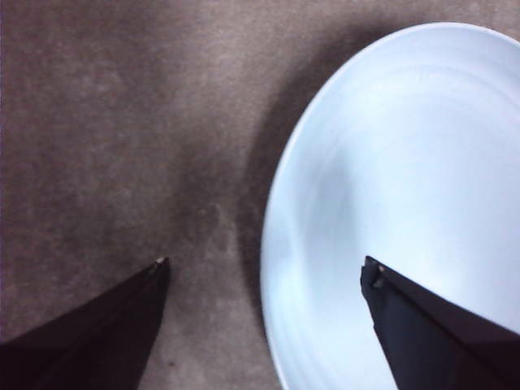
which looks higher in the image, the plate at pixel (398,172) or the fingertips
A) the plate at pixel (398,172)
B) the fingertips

A) the plate at pixel (398,172)

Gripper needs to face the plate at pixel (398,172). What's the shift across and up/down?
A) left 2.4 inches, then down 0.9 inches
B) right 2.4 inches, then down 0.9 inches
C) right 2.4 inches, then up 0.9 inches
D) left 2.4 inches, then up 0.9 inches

C) right 2.4 inches, then up 0.9 inches

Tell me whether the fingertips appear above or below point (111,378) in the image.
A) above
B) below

A) above

